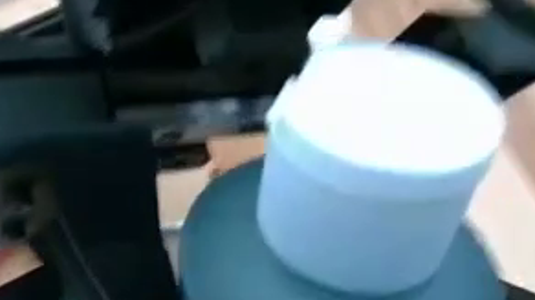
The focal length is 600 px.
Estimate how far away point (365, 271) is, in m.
0.07
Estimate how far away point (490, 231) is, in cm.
34.2
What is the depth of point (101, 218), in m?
0.11
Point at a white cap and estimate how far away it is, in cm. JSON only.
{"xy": [385, 123], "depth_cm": 6.9}
